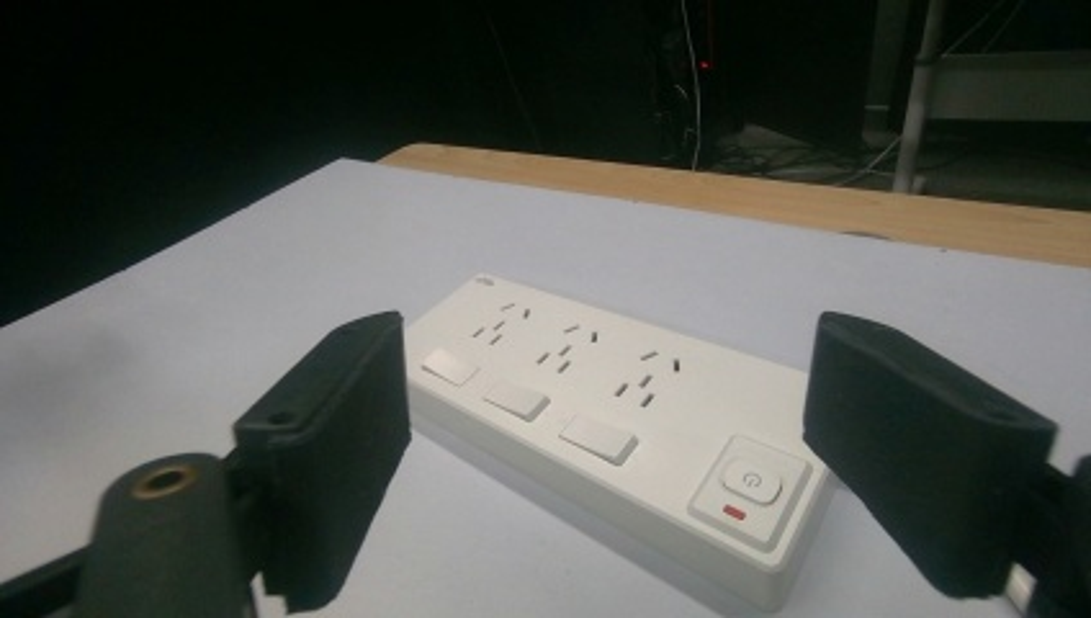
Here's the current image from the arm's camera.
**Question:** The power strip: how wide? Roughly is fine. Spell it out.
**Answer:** Nine centimetres

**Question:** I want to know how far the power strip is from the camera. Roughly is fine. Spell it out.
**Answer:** Twenty-two centimetres

